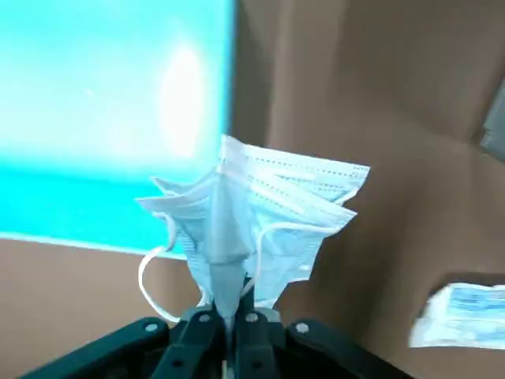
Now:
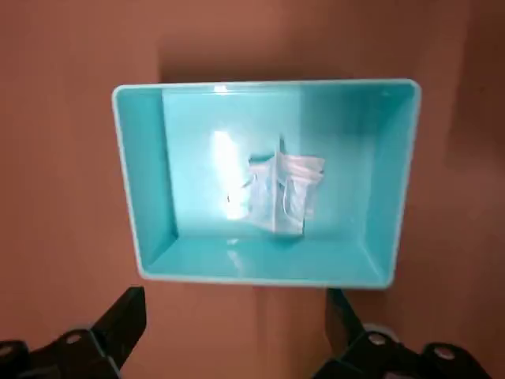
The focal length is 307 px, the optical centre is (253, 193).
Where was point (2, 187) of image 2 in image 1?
out of view
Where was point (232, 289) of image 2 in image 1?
hidden
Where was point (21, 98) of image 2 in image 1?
out of view
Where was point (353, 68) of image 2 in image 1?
out of view
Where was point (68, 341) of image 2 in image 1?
on the gripper
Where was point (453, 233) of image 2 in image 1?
hidden
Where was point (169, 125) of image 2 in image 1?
out of view
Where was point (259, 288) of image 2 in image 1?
hidden
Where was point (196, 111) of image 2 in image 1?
out of view
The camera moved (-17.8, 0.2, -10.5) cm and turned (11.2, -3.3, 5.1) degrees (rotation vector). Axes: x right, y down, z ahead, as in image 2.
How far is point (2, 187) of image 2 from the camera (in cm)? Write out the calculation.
Match in image 1: out of view, so can't triangulate
Estimated depth ≈ 49.2 cm
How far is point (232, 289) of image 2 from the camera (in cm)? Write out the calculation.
Match in image 1: hidden, so can't triangulate
Estimated depth ≈ 51.4 cm
